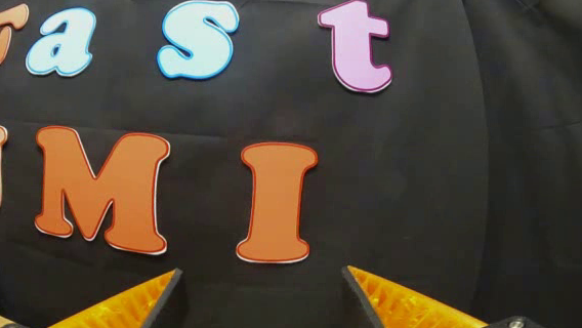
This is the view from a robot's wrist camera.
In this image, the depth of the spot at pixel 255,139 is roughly 70.8 centimeters.
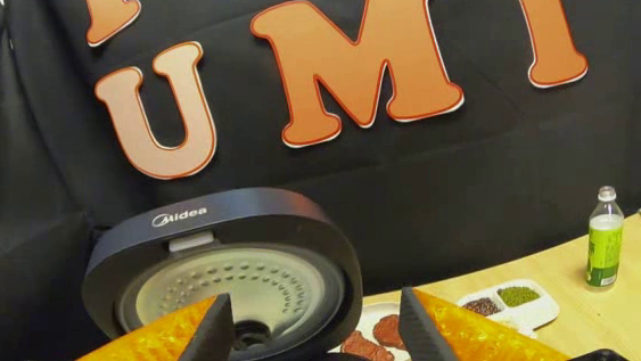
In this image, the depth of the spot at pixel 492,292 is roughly 58.6 centimeters.
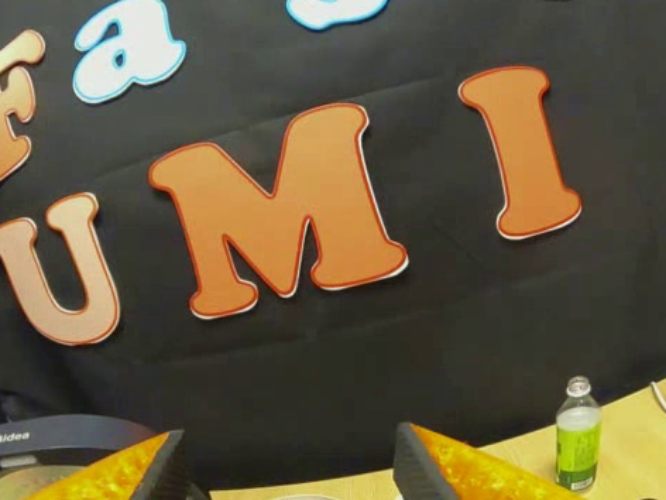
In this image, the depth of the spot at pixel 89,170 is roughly 69.4 centimeters.
